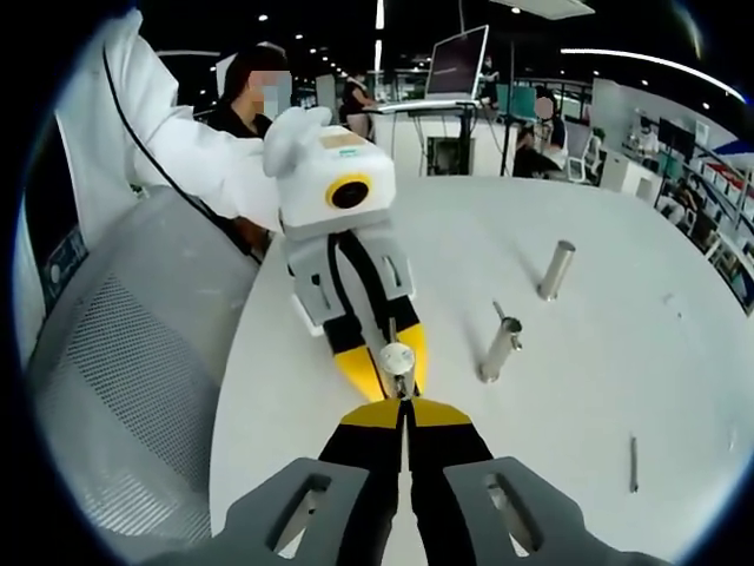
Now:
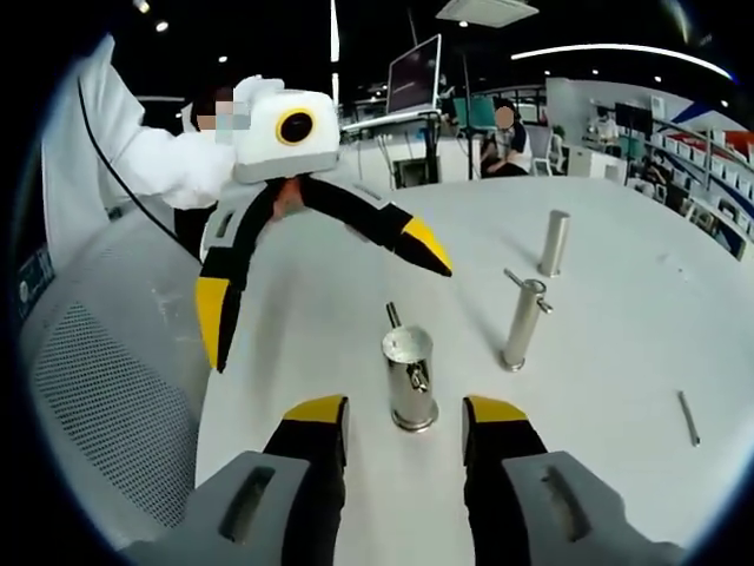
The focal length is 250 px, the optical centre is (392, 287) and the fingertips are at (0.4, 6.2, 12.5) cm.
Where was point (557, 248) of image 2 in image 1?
[558, 276]
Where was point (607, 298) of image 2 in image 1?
[594, 331]
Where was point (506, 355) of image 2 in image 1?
[483, 368]
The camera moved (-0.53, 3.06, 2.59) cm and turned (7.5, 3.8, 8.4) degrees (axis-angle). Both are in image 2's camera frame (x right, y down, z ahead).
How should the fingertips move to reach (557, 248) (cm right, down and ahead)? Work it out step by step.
Match in image 1: (558, 276)
Lens distortion: significant, but it mostly cancels in the depth
Without the rotation = (558, 276) rotated by (-7.5, -3.8, -8.4) degrees = (534, 286)
Disparity in y = 286 - 248 = 38 px
Pixels from centre = 286 - 287 = -1 px
Depth = (focal length * move down - pixels from centre * move ahead) / disparity = (250 * 3.06 - (-1) * 2.59) / 38 = (765 - (-2.59)) / 38 = 767.59 / 38 = 20.2 cm
Right of the camera ~ 16.0 cm
Down from the camera ~ -3.9 cm
From the fingertips = (right, down, depth) - fingertips = (16.0, -3.9, 20.2) - (0.4, 6.2, 12.5) = (15.6, -10.1, 7.7) cm
Between the fingers? no
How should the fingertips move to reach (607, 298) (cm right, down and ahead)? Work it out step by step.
Match in image 1: (594, 331)
Lens distortion: significant, but it mostly cancels in the depth
Without the rotation = (594, 331) rotated by (-7.5, -3.8, -8.4) degrees = (579, 334)
Disparity in y = 334 - 298 = 36 px
Pixels from centre = 334 - 287 = 47 px
Depth = (focal length * move down - pixels from centre * move ahead) / disparity = (250 * 3.06 - 47 * 2.59) / 36 = (765 - 121.73) / 36 = 643.27 / 36 = 17.9 cm
Right of the camera ~ 21.3 cm
Down from the camera ~ 1.1 cm
From the fingertips = (right, down, depth) - fingertips = (21.3, 1.1, 17.9) - (0.4, 6.2, 12.5) = (20.9, -5.1, 5.4) cm
Between the fingers? no
